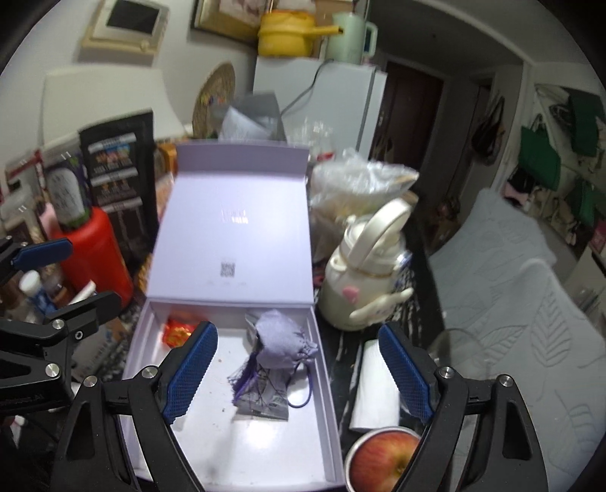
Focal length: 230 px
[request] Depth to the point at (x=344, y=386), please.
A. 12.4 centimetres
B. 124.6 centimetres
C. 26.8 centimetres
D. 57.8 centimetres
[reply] C. 26.8 centimetres
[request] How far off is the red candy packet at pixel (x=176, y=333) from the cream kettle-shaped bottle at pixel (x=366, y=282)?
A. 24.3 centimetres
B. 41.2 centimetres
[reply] A. 24.3 centimetres
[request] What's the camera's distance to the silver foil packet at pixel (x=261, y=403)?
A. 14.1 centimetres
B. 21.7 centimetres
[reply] B. 21.7 centimetres
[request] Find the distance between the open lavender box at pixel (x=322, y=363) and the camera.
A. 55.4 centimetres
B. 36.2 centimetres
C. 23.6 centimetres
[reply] C. 23.6 centimetres
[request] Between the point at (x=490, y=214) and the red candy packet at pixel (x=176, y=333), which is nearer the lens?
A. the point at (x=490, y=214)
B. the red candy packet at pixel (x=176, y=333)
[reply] B. the red candy packet at pixel (x=176, y=333)
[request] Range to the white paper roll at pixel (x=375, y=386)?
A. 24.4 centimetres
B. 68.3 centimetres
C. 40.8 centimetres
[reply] A. 24.4 centimetres
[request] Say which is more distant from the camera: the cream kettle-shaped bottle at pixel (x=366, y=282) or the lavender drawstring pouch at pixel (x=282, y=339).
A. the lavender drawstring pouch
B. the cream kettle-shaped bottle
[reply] B. the cream kettle-shaped bottle
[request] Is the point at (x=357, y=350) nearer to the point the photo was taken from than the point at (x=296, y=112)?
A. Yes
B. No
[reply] A. Yes
